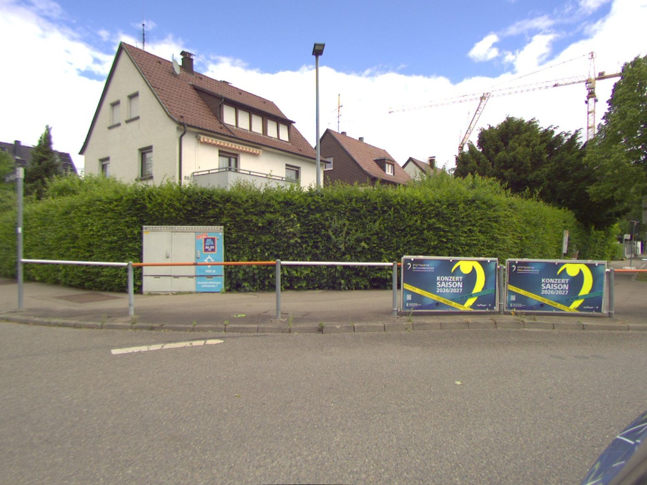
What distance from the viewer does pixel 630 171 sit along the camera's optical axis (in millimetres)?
16494

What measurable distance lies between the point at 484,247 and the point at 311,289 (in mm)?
4786

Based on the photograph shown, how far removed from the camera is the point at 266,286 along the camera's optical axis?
10278mm

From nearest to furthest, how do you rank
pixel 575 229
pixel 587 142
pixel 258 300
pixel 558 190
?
pixel 258 300 < pixel 575 229 < pixel 558 190 < pixel 587 142

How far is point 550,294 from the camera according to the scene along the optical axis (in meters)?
7.56

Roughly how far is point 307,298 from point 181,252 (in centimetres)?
351

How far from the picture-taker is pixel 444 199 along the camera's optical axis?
424 inches

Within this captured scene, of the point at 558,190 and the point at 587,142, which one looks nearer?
the point at 558,190

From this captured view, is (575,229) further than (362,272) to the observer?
Yes

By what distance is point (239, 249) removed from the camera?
33.3 feet

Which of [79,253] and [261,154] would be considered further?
[261,154]

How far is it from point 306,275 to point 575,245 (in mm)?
13080

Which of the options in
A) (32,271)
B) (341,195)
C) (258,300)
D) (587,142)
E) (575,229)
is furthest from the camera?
(587,142)

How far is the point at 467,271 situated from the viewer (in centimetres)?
739

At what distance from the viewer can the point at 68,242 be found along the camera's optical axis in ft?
34.9

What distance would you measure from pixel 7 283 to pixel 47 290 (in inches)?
151

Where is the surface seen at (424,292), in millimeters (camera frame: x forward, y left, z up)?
(7238, -1791, -855)

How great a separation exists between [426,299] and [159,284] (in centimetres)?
646

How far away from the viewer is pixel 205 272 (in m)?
9.94

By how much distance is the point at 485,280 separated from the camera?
7.46 metres

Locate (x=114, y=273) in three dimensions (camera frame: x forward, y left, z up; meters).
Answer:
(9.91, 5.27, -0.75)

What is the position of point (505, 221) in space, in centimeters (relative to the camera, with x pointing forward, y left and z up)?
(1161, -516, 59)

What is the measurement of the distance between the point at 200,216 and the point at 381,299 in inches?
193
